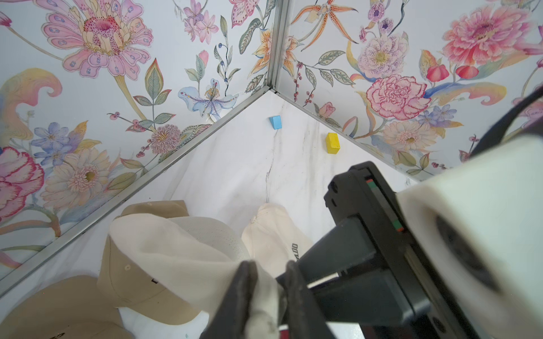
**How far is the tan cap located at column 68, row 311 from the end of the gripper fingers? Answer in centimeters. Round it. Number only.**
45

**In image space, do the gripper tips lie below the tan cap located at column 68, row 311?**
no

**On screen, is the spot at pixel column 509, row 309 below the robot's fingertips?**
yes

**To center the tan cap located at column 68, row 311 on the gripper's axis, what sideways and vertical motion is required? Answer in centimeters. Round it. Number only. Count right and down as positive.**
-34, 27

